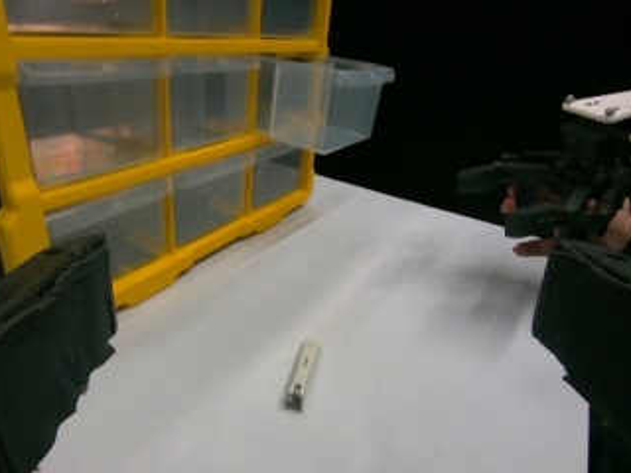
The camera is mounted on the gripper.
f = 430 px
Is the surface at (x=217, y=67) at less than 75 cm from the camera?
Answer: Yes
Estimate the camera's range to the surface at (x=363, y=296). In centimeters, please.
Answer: The surface at (x=363, y=296) sits about 42.9 cm away.
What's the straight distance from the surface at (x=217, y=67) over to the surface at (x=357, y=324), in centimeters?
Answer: That's roughly 26.0 cm.
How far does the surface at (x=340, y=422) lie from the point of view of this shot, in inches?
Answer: About 11.4 in from the camera.
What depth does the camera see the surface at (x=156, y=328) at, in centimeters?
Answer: Estimated at 34.9 cm.
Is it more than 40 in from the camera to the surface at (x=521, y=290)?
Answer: No
